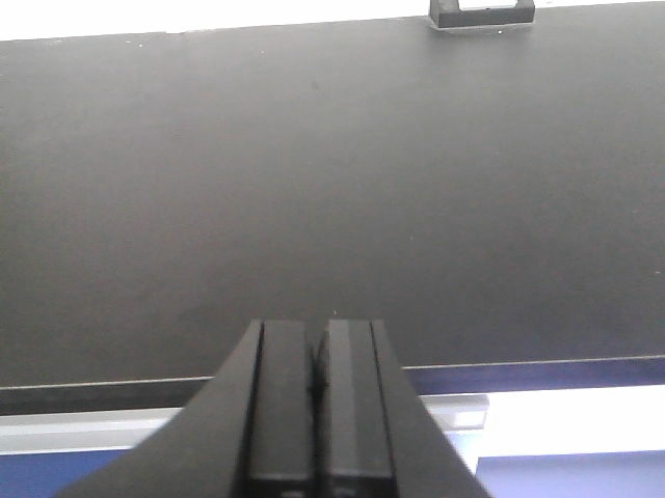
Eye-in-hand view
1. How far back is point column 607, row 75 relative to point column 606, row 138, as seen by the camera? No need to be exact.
123 millimetres
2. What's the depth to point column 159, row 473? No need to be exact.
66 millimetres
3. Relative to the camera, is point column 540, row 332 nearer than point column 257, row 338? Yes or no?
no
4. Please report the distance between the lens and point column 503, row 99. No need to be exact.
543 millimetres
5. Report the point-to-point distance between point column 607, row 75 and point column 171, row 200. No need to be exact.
500 millimetres
